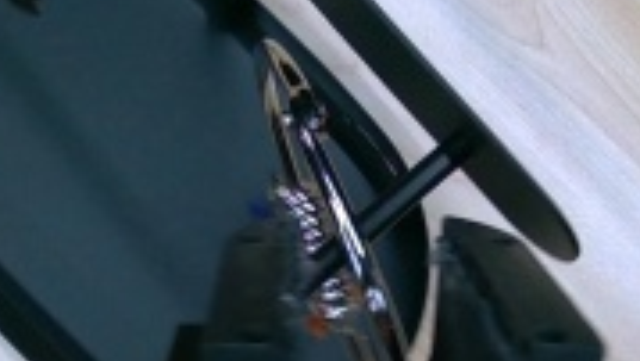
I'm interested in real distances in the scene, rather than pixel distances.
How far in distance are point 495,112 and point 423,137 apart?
31 millimetres

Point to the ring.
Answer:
(334,248)

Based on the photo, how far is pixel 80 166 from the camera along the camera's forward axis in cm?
31.6

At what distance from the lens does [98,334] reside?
311mm

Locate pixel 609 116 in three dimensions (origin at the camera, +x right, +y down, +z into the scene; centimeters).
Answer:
(12.0, -2.6, 32.9)

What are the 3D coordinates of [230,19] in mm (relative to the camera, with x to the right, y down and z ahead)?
(-36, -64, 321)

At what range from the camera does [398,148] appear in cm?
32.4

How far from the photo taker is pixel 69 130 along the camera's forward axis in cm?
31.7

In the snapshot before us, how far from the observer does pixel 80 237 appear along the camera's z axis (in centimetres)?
31.4

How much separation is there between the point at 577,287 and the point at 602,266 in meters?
0.01

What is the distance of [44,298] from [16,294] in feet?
0.04

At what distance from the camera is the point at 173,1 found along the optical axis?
323mm

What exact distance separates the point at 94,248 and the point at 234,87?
0.09 m

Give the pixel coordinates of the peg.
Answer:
[405, 198]

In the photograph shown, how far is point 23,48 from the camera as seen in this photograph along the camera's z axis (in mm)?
319

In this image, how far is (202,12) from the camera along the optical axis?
323 millimetres
